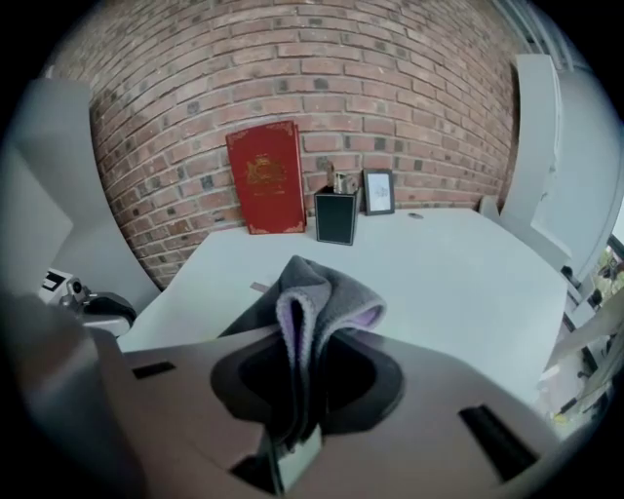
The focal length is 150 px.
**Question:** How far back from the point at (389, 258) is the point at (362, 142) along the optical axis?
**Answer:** 3.7 inches

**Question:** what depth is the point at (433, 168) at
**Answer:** 18.1 inches

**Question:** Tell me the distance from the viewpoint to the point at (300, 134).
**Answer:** 13.9 inches

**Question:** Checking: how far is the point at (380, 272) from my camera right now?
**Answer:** 10.4 inches

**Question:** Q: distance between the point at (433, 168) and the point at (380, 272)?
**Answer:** 22.1 inches

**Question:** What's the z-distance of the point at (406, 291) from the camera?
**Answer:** 8.7 inches

